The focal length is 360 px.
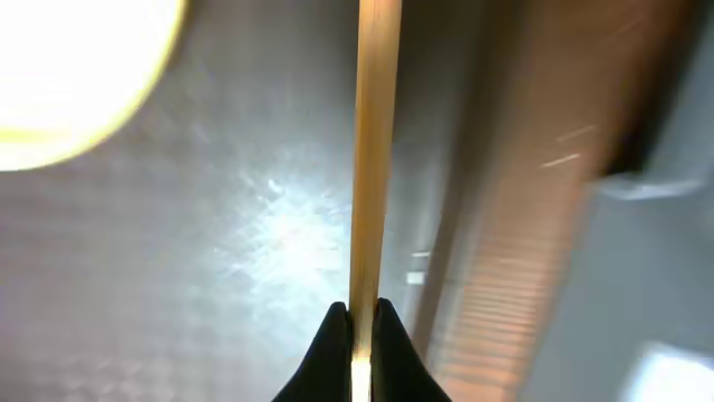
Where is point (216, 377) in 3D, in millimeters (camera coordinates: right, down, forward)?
(-77, 100, 201)

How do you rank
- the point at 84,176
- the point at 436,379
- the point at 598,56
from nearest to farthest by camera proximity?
the point at 598,56 < the point at 84,176 < the point at 436,379

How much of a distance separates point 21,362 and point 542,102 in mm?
301

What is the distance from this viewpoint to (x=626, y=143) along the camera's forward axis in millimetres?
148

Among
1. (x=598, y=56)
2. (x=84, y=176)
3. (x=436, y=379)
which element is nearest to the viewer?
(x=598, y=56)

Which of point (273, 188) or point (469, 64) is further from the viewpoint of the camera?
point (273, 188)

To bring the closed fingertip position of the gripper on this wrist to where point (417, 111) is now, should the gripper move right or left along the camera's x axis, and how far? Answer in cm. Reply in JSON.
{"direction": "right", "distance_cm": 2.6}

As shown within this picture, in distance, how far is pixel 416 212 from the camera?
16.2 centimetres

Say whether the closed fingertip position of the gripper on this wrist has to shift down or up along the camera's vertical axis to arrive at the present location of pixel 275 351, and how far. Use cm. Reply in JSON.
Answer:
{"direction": "down", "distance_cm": 4.6}

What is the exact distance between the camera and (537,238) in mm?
165

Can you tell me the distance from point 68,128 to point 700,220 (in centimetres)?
27.7

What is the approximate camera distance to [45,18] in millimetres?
141

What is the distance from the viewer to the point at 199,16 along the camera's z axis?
0.458 feet

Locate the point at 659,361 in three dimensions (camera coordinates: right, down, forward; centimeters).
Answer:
(15.6, 8.3, 18.3)

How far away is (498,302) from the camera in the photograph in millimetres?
177

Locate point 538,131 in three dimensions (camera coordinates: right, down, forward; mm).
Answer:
(76, -28, 148)

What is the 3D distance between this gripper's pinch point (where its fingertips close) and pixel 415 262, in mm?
81

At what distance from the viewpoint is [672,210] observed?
15.5cm

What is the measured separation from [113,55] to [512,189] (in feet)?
0.571

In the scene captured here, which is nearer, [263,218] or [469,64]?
[469,64]

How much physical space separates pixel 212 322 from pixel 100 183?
0.086 metres

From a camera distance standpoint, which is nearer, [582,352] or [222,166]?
[222,166]

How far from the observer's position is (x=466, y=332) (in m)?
0.183

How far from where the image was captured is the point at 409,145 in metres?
0.152

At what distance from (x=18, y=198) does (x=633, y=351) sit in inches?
12.22

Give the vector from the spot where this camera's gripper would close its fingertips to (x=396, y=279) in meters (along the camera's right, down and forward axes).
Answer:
(0.021, 0.004, 0.079)

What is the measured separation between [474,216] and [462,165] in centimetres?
2.4
